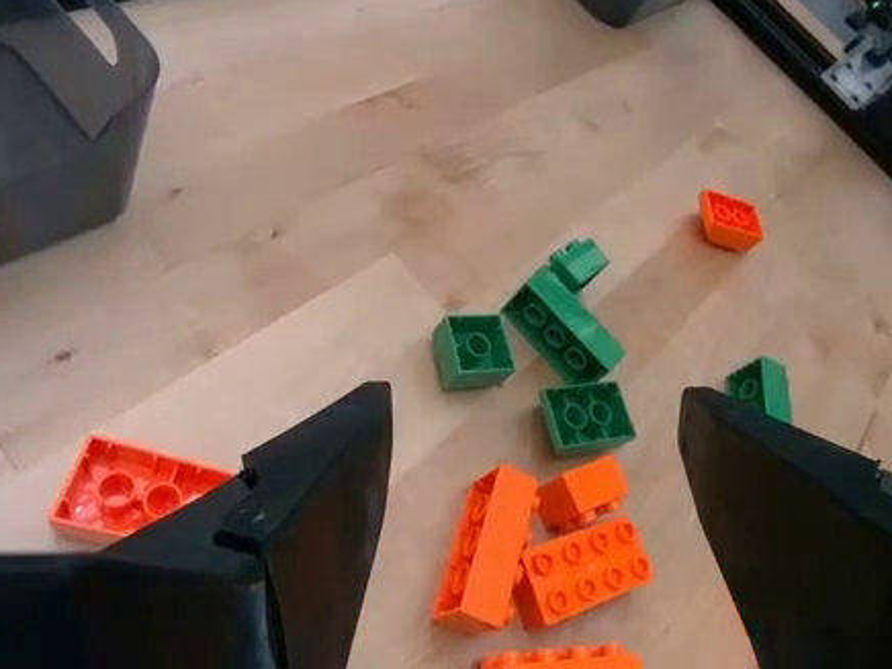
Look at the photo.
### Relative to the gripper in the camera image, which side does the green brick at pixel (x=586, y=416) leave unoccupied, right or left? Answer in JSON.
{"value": "left"}

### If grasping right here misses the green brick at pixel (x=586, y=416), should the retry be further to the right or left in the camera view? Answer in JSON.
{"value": "right"}

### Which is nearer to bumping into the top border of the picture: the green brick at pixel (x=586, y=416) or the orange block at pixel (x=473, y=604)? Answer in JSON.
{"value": "the green brick"}

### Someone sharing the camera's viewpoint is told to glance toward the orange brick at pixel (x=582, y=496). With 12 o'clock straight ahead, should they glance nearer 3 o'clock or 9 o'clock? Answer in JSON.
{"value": "3 o'clock"}

